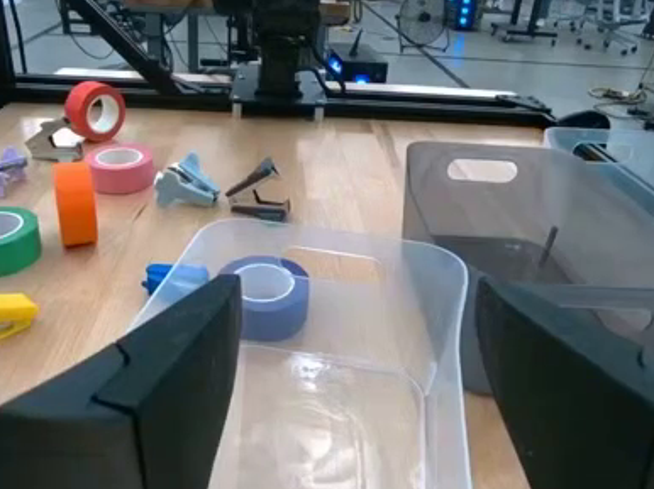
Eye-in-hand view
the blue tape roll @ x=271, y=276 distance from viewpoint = 353 mm
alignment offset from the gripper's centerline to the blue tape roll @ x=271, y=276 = 39 mm left, 108 mm down
